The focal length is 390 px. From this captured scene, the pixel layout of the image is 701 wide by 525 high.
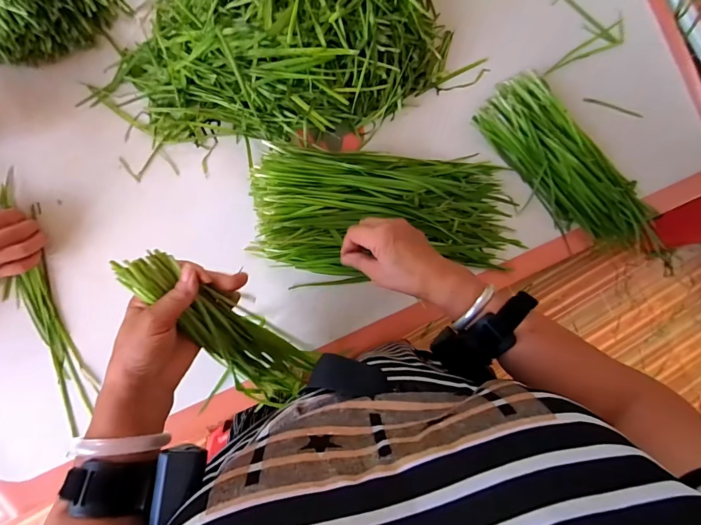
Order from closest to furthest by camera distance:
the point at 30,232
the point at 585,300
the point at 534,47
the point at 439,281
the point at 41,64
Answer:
the point at 439,281, the point at 30,232, the point at 41,64, the point at 534,47, the point at 585,300

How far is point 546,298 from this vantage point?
134.8cm

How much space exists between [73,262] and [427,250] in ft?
1.46

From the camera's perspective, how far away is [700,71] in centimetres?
66.0

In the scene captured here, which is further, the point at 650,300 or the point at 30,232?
the point at 650,300

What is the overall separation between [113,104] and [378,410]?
52.6 centimetres

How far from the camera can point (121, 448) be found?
30.3 centimetres

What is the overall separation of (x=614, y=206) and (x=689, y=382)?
119.6 cm

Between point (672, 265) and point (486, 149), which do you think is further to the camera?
point (672, 265)

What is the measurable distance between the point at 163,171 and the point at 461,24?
0.50 m

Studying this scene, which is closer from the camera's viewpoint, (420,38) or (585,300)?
(420,38)

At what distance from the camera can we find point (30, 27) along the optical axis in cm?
47.7

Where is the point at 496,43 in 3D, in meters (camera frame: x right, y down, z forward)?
(0.229, -0.342, 0.606)

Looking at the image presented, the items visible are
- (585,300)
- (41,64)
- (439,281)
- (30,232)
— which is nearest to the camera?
(439,281)

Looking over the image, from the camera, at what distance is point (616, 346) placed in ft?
4.53

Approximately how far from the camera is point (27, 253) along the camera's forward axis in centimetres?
45.2

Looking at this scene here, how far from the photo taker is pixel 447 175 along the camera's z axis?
1.786 ft

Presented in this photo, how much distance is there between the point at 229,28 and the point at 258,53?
0.146 feet

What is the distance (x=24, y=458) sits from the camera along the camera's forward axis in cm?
46.2

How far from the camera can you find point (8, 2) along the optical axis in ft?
1.47

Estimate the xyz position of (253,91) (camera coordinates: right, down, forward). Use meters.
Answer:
(-0.121, -0.214, 0.486)

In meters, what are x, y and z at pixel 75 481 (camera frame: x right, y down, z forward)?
(-0.205, 0.164, 0.289)

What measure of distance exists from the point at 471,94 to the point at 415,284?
0.36 metres
